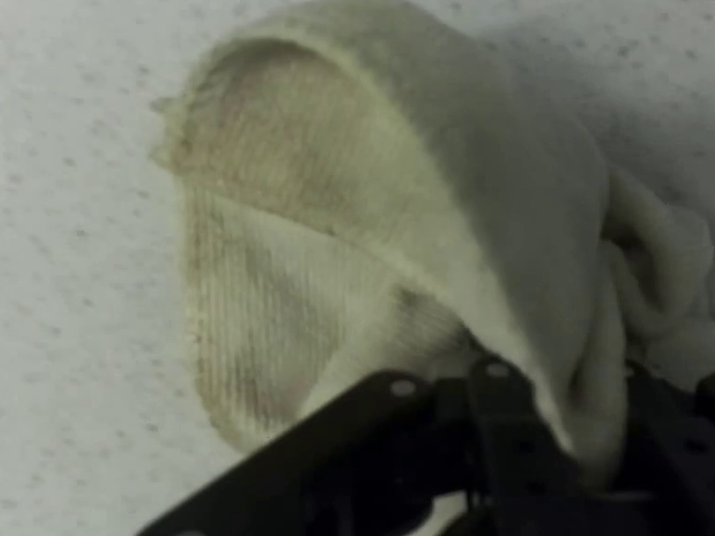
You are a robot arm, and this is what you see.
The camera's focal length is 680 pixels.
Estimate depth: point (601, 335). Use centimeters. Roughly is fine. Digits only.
13

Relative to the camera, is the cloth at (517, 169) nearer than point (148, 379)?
yes

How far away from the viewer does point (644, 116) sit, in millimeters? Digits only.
159

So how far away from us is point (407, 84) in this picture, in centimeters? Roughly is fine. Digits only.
12

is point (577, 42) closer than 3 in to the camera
no

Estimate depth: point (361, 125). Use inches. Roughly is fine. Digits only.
5

